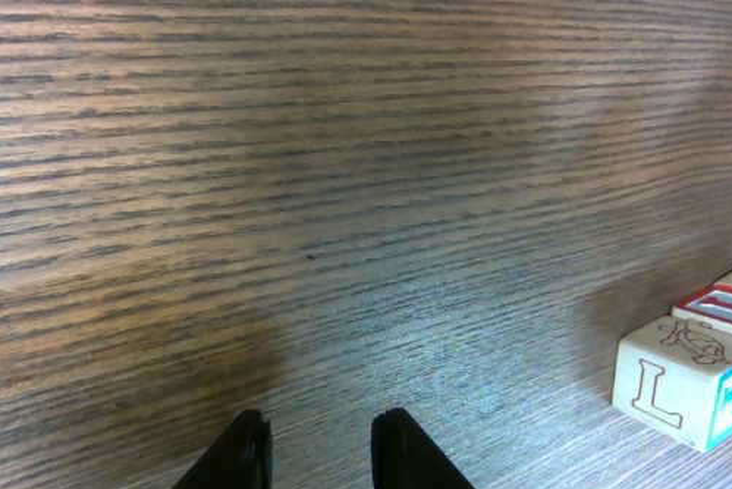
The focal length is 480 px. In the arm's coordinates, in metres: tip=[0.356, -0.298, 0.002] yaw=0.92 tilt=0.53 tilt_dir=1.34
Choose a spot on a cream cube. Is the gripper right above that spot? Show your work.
Cream cube: pixel (687, 375)
Spot straight below the gripper: (294, 401)
Error right in the image ≈ 0.125 m
Error up in the image ≈ -0.013 m, after correcting for the viewing angle (in raw pixels, the point is above the landing spot)
Image right, in the arm's axes = (cos(yaw), sin(yaw)) = (cos(0.92), sin(0.92)) = (0.606, 0.796)
Image up, in the arm's axes = (-sin(yaw), cos(yaw)) = (-0.796, 0.606)
Move = error right × image right + error up × image up = 0.125 × (0.606, 0.796) + (-0.013) × (-0.796, 0.606) = (0.086, 0.092) m
Goal = tip + move = (0.356, -0.298) + (0.086, 0.092) = (0.442, -0.206) m
Distance to move = √(0.086² + 0.092²) = 0.126 m
Lined up (within 0.02 m)? 0.126 ≥ 0.02, so no
